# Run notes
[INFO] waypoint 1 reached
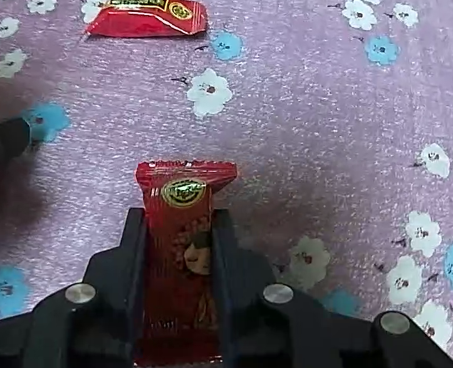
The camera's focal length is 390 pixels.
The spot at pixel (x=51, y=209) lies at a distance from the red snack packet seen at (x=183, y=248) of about 3 inches.
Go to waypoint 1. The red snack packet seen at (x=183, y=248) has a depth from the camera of 4 inches.
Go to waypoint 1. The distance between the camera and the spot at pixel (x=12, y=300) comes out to 6 inches.
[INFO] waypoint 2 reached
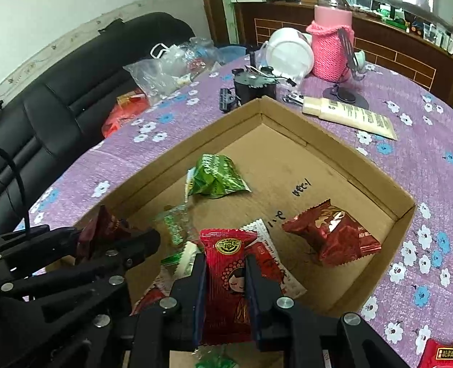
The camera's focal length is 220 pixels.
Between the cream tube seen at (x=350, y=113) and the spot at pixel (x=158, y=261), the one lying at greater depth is the cream tube seen at (x=350, y=113).
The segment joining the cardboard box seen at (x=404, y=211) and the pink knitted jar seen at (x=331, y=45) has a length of 12 inches.
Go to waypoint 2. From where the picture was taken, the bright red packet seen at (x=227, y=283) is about 4 inches away.
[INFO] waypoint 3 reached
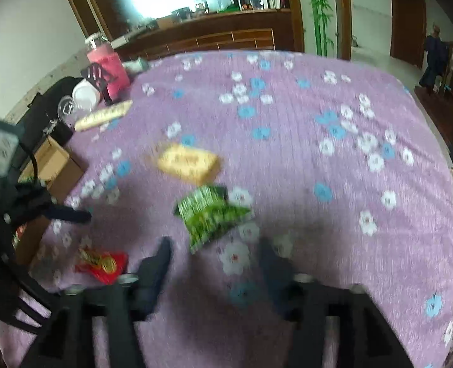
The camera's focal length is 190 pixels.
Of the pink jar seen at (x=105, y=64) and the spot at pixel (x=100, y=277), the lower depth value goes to the spot at pixel (x=100, y=277).
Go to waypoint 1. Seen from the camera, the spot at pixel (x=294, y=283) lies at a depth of 6 inches.
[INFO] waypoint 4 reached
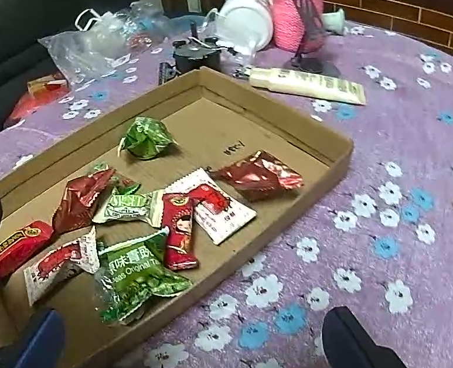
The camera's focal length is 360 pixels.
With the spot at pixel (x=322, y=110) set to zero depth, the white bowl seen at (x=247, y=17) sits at 3 inches.
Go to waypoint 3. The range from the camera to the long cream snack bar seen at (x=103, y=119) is 12 inches.
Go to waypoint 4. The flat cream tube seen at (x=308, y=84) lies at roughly 16 inches from the camera.
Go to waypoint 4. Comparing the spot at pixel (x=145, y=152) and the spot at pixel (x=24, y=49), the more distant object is the spot at pixel (x=24, y=49).
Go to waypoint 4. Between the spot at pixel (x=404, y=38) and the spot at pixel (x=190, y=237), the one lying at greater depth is the spot at pixel (x=404, y=38).
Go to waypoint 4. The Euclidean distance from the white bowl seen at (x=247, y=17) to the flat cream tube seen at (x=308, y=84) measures 6 inches.
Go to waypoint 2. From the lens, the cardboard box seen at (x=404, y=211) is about 6 inches away.
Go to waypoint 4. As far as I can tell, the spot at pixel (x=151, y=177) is 12 inches from the camera.
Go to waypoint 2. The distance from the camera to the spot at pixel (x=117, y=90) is 36 inches.
